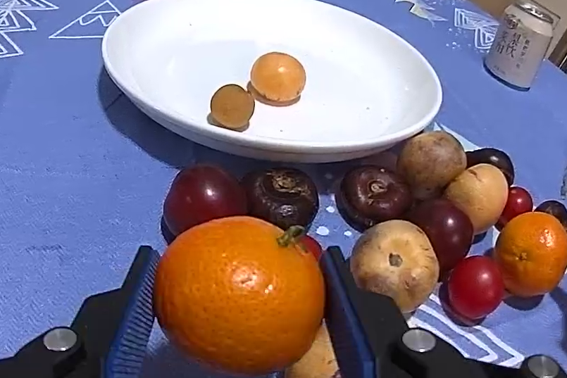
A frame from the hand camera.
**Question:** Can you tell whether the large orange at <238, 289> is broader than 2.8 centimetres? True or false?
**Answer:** True

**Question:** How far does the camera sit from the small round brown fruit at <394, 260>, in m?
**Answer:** ~0.18 metres

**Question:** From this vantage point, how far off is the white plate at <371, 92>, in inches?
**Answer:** ~13 inches

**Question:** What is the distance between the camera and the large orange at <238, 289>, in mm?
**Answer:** ~96 millimetres

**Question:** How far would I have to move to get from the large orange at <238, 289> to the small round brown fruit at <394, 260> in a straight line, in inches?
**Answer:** ~5 inches

